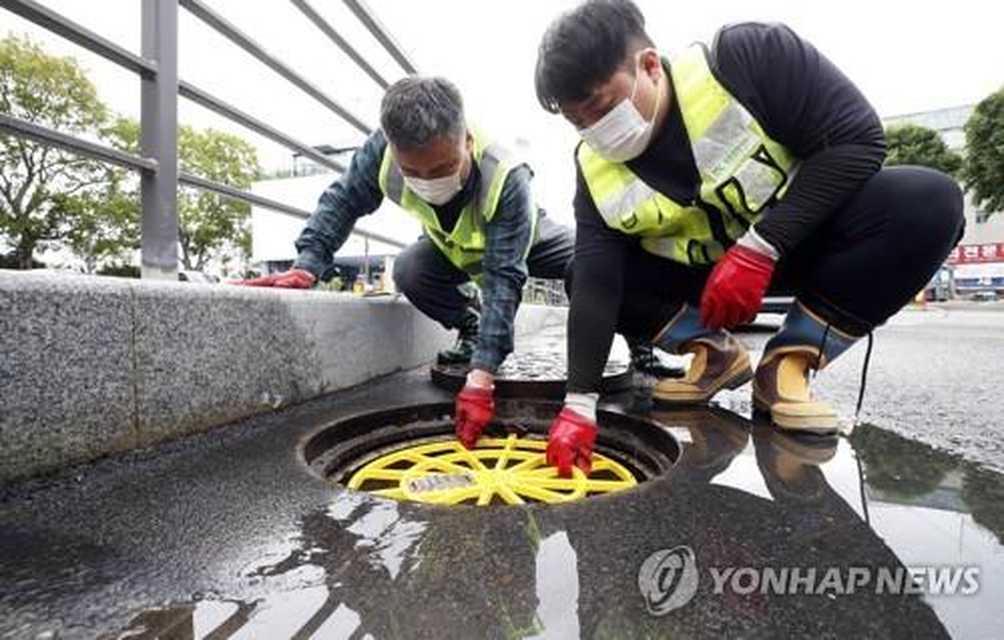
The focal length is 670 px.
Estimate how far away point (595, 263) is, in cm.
133.0
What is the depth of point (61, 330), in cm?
96.5
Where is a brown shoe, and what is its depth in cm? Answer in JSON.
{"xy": [707, 372], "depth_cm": 151.4}
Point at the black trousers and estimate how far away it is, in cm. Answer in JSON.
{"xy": [828, 259], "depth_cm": 127.3}
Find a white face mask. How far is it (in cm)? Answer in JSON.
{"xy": [621, 129], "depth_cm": 117.1}
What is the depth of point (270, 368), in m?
1.390
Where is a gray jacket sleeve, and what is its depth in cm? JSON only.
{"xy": [505, 269], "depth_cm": 153.5}
